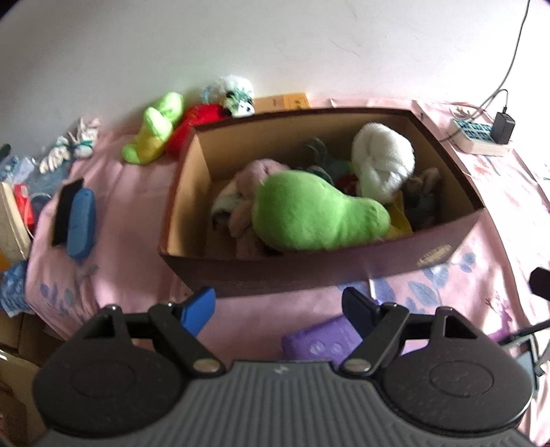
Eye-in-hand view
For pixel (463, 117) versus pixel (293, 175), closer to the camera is pixel (293, 175).
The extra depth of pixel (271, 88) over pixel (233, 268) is 33 cm.
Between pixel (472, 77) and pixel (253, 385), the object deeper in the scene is pixel (472, 77).
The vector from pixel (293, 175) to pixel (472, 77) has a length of 68 cm.
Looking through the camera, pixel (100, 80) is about 43 cm away.
